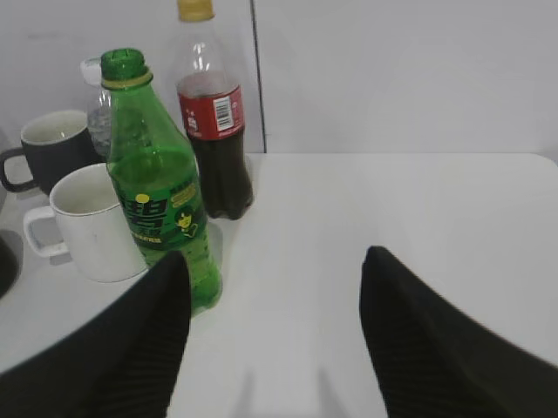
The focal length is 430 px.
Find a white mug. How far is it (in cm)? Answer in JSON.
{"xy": [93, 252], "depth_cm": 40.0}
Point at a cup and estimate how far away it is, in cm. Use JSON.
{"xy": [57, 145], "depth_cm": 50.2}
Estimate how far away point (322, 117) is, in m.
0.569
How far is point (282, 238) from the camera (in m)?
0.446
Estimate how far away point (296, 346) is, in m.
0.349
